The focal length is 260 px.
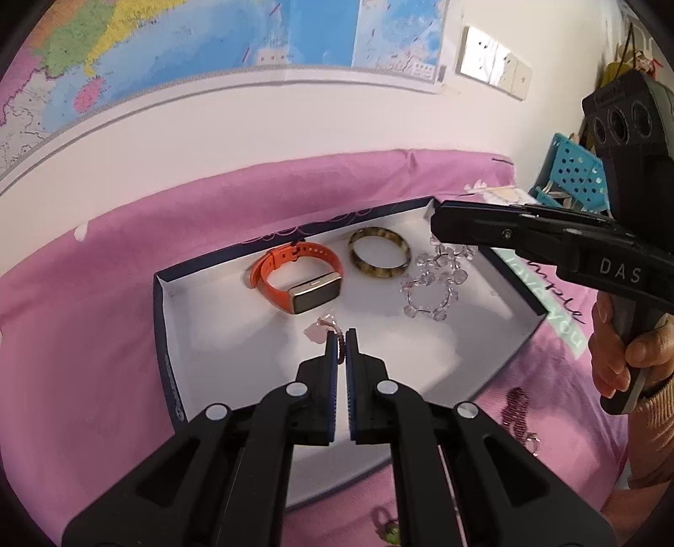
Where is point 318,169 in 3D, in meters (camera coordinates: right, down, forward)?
(-0.024, -0.120, 0.286)

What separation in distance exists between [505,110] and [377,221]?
0.42 meters

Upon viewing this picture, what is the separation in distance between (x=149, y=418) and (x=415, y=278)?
0.25 m

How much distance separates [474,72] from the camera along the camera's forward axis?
0.899 feet

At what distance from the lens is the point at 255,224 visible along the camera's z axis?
11.14 inches

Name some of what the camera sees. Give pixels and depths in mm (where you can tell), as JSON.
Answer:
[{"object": "thin pink bead bracelet", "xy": [324, 328]}, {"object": "shallow box", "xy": [162, 336], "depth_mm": 144}, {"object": "orange smart watch", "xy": [295, 277]}, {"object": "teal basket", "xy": [577, 172]}, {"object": "tortoiseshell bangle", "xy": [379, 273]}, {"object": "clear crystal bracelet", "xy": [434, 286]}]

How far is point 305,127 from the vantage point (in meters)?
0.26

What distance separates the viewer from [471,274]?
0.25 metres

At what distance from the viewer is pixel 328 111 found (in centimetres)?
25.5

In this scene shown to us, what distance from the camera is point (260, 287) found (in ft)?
0.66

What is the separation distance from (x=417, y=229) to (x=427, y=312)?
110mm

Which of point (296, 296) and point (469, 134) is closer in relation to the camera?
point (296, 296)

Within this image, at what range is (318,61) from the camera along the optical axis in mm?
203

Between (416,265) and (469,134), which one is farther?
(469,134)

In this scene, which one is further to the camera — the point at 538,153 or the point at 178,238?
the point at 538,153

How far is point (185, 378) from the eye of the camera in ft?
0.48

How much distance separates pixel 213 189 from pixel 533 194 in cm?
95.1

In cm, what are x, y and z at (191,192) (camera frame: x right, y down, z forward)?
(-15.5, -8.2, 23.0)
